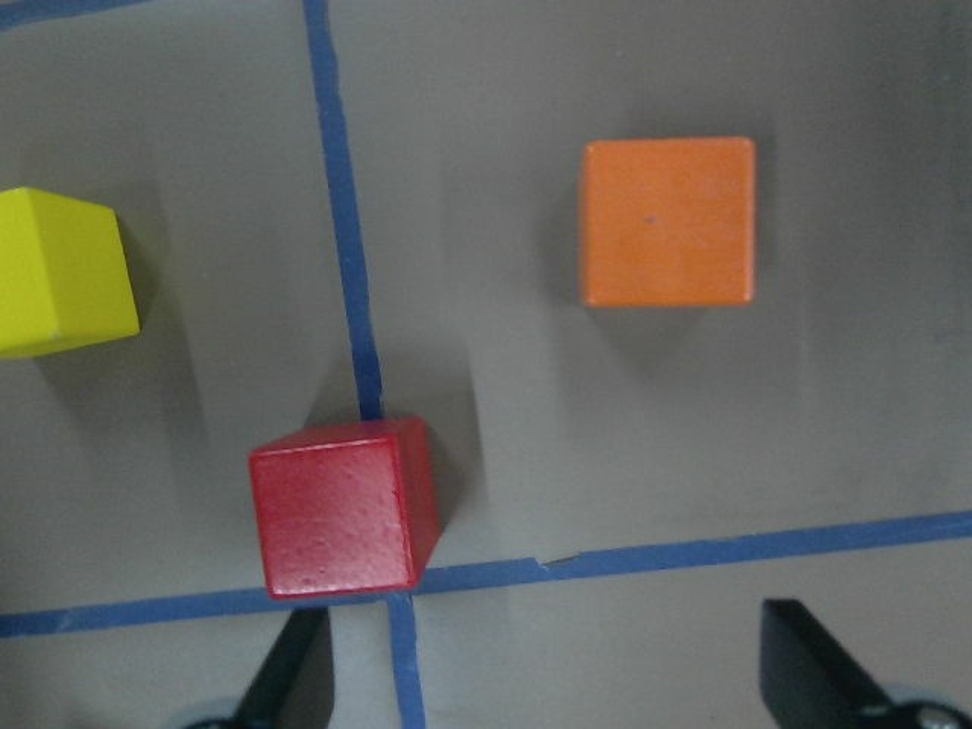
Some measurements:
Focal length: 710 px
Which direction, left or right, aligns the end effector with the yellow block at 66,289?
left
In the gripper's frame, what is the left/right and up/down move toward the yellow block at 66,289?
left: 152 millimetres; up: 74 millimetres
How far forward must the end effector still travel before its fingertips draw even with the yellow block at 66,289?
approximately 82 millimetres
